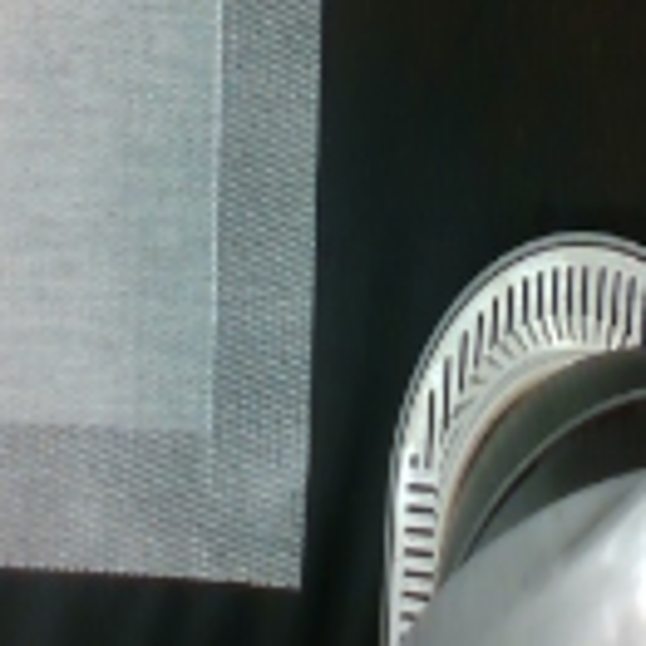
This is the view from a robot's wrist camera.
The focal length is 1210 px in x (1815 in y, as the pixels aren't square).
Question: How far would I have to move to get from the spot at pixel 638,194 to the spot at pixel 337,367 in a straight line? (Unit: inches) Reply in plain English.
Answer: Straight-line distance, the spot at pixel 638,194 to the spot at pixel 337,367: 5.1 inches.

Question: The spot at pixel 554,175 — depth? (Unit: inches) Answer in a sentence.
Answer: The spot at pixel 554,175 appears at a camera distance of 19.1 inches.

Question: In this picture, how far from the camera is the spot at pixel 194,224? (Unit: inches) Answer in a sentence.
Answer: Relative to the camera, the spot at pixel 194,224 sits at a depth of 20.0 inches.

